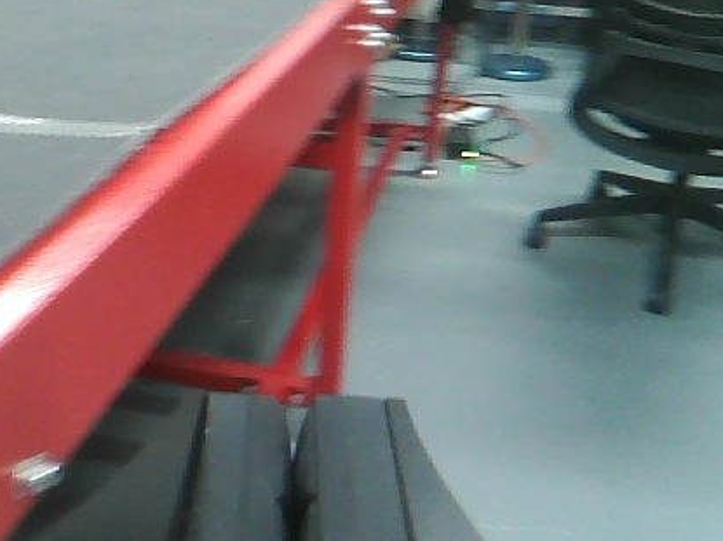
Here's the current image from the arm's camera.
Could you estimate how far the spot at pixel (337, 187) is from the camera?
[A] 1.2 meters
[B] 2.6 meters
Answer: A
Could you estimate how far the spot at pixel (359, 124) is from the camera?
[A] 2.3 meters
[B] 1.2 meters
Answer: B
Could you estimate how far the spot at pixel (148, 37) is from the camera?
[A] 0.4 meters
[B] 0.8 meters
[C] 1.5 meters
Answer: B
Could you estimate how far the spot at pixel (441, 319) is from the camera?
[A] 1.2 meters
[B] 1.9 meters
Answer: B
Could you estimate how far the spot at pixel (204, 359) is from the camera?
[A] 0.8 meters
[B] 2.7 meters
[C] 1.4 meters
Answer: C
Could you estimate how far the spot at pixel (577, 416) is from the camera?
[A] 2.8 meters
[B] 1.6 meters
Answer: B
